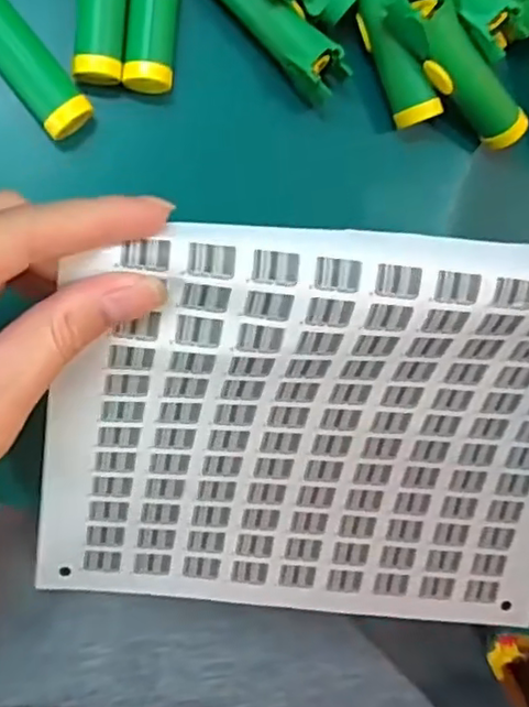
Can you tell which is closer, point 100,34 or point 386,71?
point 100,34

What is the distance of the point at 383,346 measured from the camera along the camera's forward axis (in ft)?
0.768

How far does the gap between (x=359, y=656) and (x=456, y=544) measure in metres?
0.084

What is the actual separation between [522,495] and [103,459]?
0.169 meters

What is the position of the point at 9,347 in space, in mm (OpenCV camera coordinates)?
(-71, -2, 186)

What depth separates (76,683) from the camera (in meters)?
0.301

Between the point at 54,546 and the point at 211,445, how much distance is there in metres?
0.078

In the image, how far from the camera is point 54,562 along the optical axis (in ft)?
0.915

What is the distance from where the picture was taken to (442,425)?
27.1cm

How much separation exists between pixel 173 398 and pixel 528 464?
148mm

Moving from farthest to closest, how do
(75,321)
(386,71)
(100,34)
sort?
(386,71) > (100,34) > (75,321)

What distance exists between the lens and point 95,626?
31.2 centimetres

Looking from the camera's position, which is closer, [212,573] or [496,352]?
[496,352]

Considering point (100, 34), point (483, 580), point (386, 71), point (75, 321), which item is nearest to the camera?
point (75, 321)

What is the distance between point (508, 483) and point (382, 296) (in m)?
0.118

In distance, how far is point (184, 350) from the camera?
22.2 centimetres

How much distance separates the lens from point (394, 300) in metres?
0.221

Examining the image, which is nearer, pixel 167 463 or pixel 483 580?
pixel 167 463

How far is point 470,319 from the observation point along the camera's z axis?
0.232m

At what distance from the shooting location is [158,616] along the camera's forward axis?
322mm

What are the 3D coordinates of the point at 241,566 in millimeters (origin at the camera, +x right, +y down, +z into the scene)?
(-10, 85, 292)

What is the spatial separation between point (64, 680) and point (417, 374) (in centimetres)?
19.7

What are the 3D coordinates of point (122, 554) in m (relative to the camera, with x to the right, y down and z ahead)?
(-0.057, 0.079, 0.282)
